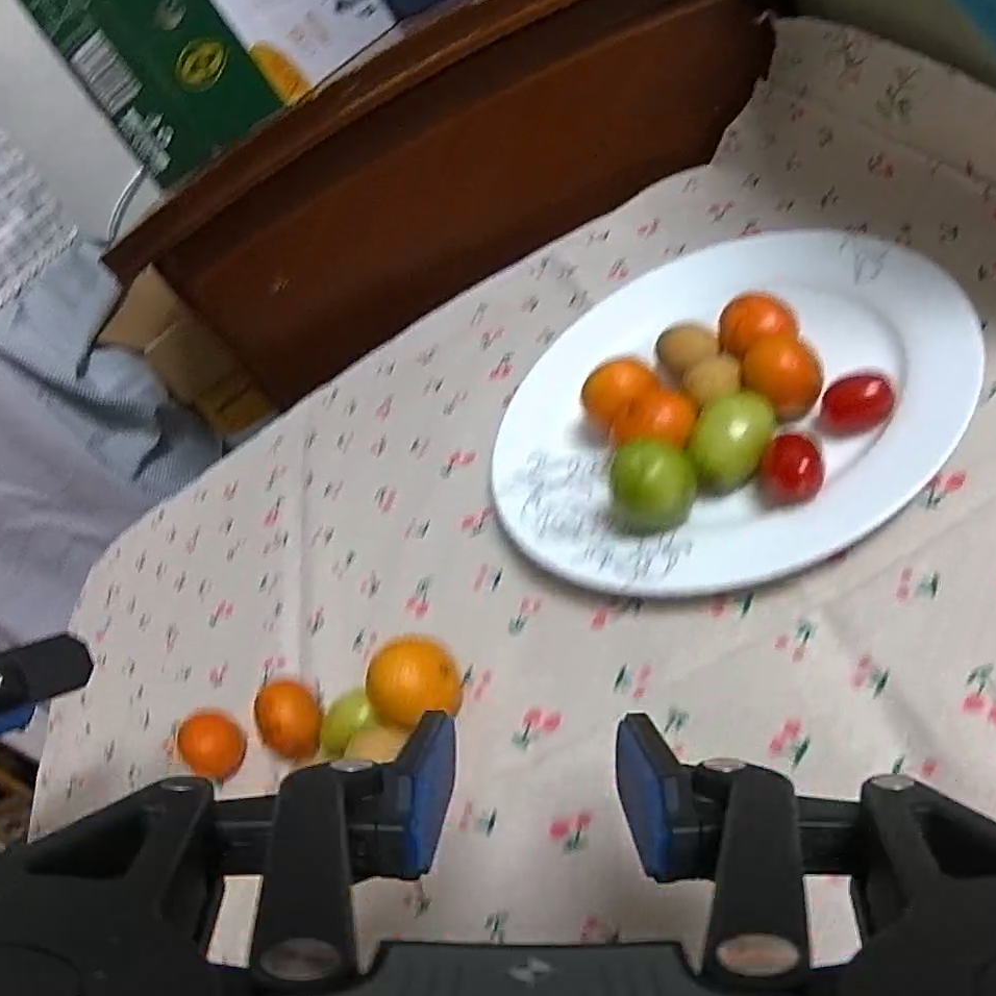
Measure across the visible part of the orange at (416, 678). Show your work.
True span ≈ 3.2 cm
Opposite edges: (367, 696), (456, 665)
Apparent span = sqrt((456 - 367)^2 + (696 - 665)^2) = 94 px
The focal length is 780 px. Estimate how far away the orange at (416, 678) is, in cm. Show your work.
Depth = focal length * true span / apparent span = 780 * 3.2 / 94 = 26.6 cm
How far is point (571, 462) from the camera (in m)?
0.317
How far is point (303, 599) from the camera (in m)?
0.361
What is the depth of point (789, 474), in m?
0.238
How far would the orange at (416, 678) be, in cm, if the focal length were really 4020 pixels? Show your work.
Depth = focal length * true span / apparent span = 4020 * 3.2 / 94 = 136.9 cm
